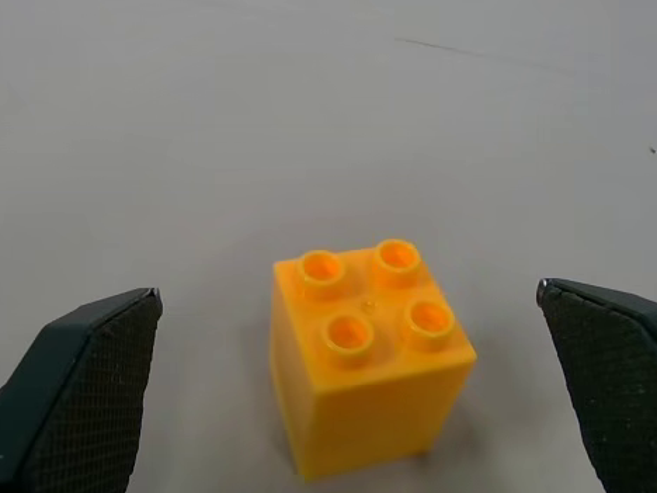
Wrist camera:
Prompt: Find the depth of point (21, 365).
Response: 65 mm.

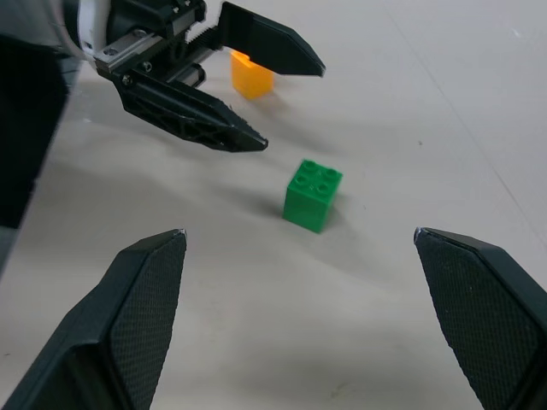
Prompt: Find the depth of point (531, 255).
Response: 236 mm.

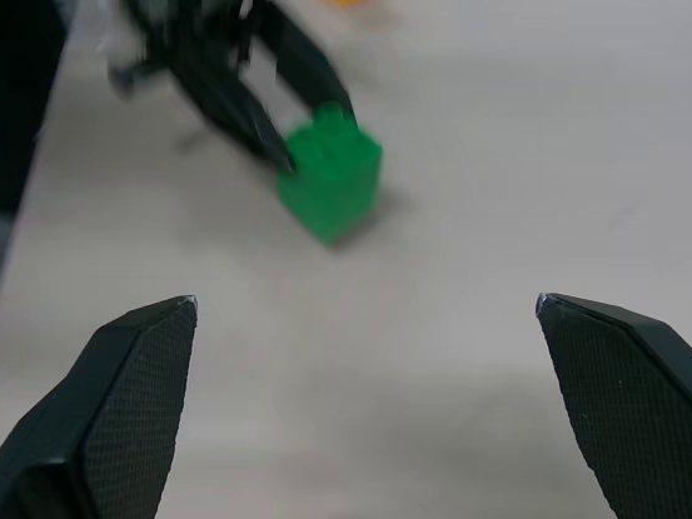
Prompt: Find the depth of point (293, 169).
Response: 186 mm.

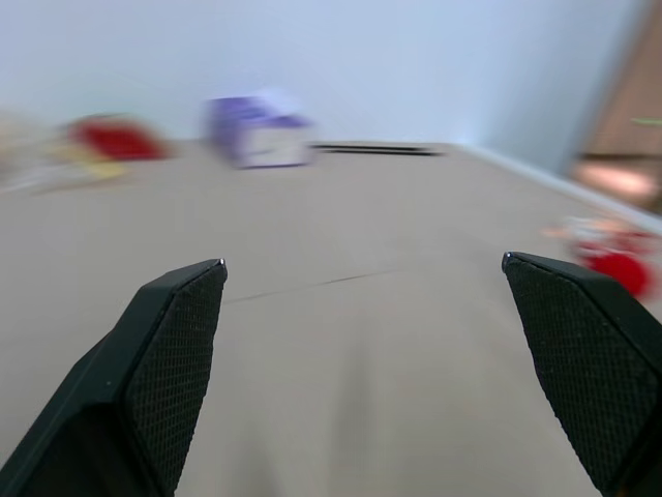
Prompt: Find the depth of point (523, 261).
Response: 93 mm.

